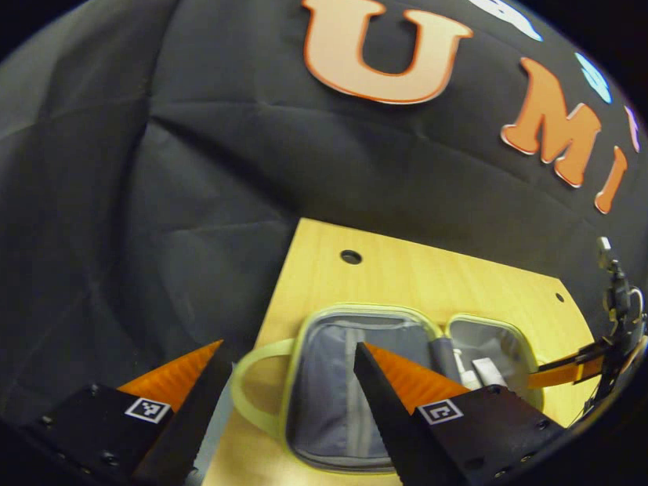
From the viewpoint of this photo, the surface at (490, 172) is 0.49 metres away.
From where the picture was taken, the suitcase at (296, 353) is about 0.30 metres away.
Measured in 3D, the distance from the surface at (214, 150) to the suitcase at (296, 353) is 0.51 metres.
Looking through the camera, the surface at (207, 64) is about 0.35 metres away.
From the viewpoint of this photo, the surface at (496, 309) is 0.50 metres away.
Measured from the camera, the surface at (370, 305) is 0.40 metres away.
From the look of it, the surface at (214, 150) is 0.51 metres from the camera.
The surface at (337, 371) lies at roughly 0.31 metres from the camera.
